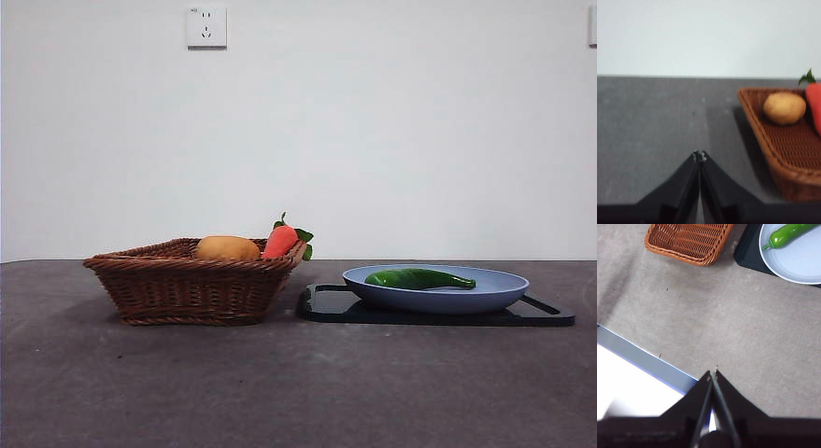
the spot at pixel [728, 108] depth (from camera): 55.7 centimeters.
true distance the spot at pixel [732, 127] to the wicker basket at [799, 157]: 14.2 centimeters.
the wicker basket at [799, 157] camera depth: 37.3 centimeters.
